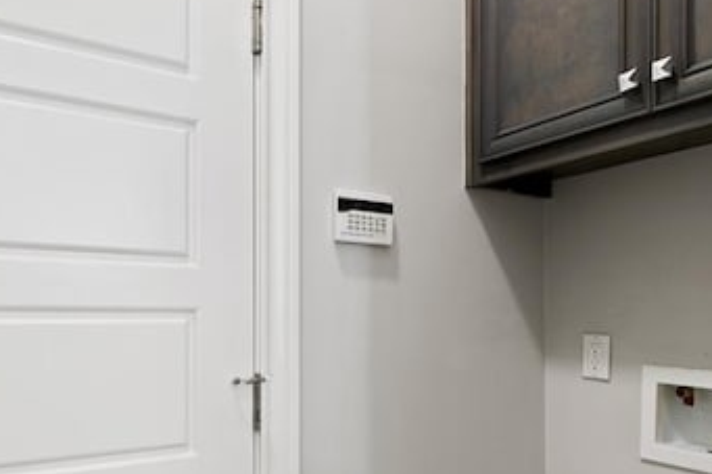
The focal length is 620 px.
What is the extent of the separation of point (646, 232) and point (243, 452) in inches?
44.7

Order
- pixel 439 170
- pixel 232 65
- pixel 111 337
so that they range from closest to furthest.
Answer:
pixel 111 337 < pixel 232 65 < pixel 439 170

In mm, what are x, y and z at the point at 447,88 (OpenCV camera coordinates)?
(223, -370, 1694)

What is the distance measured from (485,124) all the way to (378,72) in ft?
1.00

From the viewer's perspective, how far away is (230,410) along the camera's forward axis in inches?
50.1

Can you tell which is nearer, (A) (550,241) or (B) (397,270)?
(B) (397,270)

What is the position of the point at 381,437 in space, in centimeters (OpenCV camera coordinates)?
(6, 49, 147)

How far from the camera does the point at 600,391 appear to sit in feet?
5.63

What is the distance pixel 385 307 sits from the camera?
4.95 feet

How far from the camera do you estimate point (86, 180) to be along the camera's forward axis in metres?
1.13

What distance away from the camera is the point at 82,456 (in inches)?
42.5

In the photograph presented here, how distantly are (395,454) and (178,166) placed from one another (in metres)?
0.85

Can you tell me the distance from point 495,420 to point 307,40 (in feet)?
3.57

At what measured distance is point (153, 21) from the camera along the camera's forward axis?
4.13 ft

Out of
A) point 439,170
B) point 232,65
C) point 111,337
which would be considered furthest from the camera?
point 439,170

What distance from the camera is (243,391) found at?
4.24 feet

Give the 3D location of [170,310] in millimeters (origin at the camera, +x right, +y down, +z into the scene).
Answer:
(-380, 149, 1211)

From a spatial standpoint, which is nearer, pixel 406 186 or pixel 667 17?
pixel 667 17

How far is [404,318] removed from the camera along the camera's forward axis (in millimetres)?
1539

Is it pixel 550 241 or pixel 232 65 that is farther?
pixel 550 241

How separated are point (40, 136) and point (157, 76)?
0.89 feet

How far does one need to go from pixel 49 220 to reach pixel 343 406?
76 centimetres

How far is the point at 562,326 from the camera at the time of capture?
181 cm
